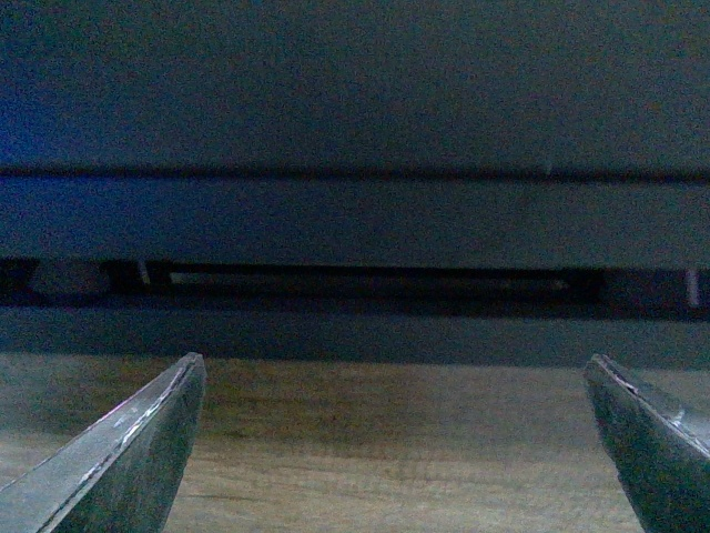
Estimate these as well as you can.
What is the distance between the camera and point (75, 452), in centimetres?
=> about 6.7 cm
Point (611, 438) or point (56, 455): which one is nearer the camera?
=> point (56, 455)
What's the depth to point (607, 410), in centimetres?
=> about 9.3 cm
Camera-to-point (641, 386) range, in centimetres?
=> about 8.5 cm
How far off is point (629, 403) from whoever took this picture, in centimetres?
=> about 8.5 cm
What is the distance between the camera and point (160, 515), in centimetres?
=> about 8.3 cm
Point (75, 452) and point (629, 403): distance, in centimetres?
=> about 9.8 cm
